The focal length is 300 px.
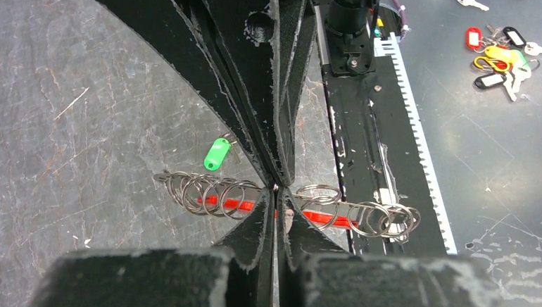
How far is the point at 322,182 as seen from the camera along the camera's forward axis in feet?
1.339

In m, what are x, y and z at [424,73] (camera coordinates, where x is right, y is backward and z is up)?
(0.242, -0.469, 0.126)

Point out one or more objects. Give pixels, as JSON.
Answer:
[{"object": "keyring", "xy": [224, 203]}]

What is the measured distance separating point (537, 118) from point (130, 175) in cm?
58.8

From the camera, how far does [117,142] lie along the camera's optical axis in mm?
445

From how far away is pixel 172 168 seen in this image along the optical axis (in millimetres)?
426

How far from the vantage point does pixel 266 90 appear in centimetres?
10.0

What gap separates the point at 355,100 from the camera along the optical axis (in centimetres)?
45.5

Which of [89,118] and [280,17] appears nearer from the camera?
[280,17]

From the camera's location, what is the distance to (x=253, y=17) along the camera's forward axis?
8.1 centimetres

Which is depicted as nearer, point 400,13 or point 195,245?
point 195,245

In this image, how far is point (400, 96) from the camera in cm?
45.1

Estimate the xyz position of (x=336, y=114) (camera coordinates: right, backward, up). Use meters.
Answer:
(0.097, -0.448, 0.058)

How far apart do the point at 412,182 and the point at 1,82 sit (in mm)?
646

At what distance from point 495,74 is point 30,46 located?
0.759 metres

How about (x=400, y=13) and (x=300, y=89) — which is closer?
(x=300, y=89)

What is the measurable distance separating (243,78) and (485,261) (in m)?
0.404

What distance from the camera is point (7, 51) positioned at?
523 millimetres
